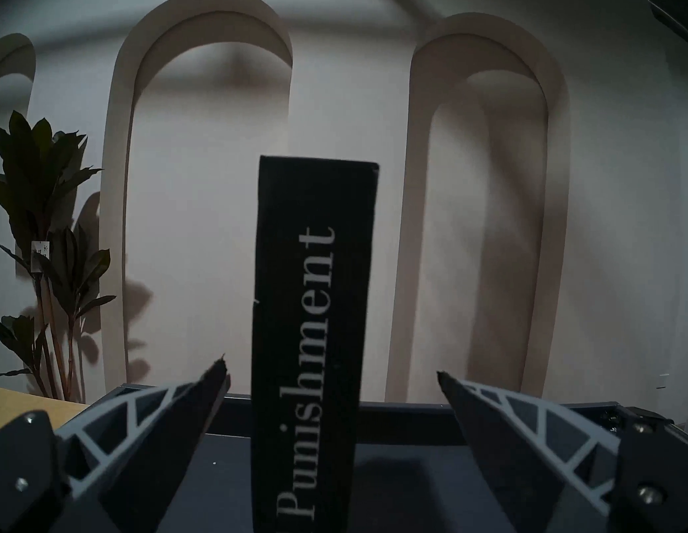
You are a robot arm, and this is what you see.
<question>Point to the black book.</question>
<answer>(312, 328)</answer>
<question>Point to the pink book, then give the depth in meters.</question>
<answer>I can't tell, because I don't see any pink book.</answer>
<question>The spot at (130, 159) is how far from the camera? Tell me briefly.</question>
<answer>The spot at (130, 159) appears at a camera distance of 1.45 m.</answer>
